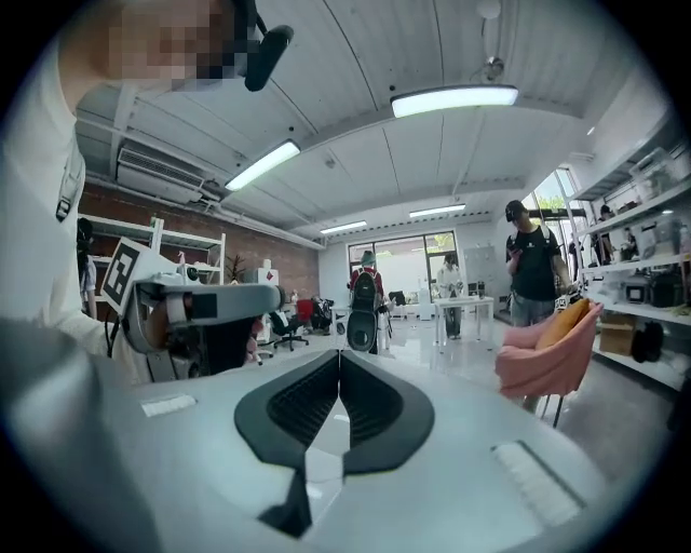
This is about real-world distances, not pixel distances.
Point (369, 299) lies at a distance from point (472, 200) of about three hundred seventy-five centimetres.
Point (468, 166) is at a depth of two hundred three centimetres.
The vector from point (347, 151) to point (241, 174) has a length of one hundred forty centimetres.
